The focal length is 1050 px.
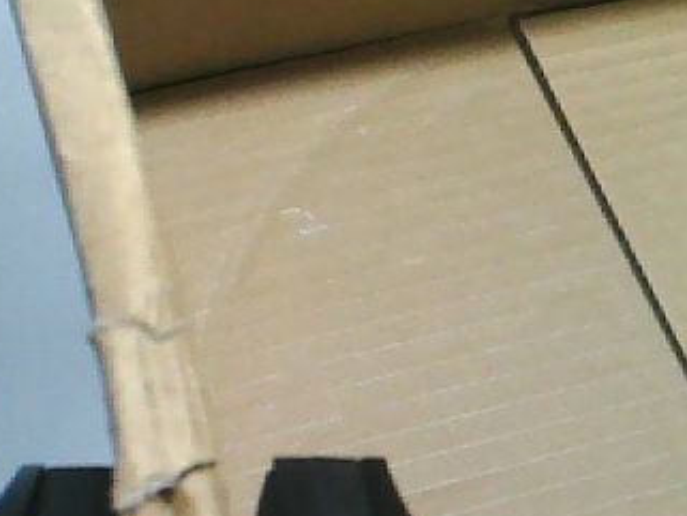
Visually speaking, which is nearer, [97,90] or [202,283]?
[97,90]

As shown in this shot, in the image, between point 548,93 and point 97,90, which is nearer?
point 97,90

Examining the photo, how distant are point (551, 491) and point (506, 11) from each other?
14.9cm

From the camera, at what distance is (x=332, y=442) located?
0.283m

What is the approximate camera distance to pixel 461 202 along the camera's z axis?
0.323 metres

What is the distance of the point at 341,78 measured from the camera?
0.334m

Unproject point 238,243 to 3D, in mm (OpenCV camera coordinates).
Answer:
(-30, -4, 304)

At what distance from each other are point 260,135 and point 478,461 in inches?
4.44

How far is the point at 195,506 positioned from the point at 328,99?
0.253 meters

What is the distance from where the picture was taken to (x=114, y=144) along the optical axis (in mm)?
105

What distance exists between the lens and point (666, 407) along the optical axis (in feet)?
1.006

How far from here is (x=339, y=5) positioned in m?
0.308

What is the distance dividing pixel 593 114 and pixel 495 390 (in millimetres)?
98

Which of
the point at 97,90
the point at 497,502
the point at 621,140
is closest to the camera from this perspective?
the point at 97,90

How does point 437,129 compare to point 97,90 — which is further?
point 437,129

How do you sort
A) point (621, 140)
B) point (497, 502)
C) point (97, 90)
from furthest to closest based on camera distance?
point (621, 140) > point (497, 502) > point (97, 90)

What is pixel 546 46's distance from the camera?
1.150 feet

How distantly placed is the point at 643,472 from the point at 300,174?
0.404 feet

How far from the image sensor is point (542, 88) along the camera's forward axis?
345mm

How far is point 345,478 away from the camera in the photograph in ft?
0.326

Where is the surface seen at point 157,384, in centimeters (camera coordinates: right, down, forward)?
(-1.7, 1.1, 9.5)

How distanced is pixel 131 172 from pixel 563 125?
0.254m

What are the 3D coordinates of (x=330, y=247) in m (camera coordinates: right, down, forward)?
(-0.004, -0.003, 0.310)
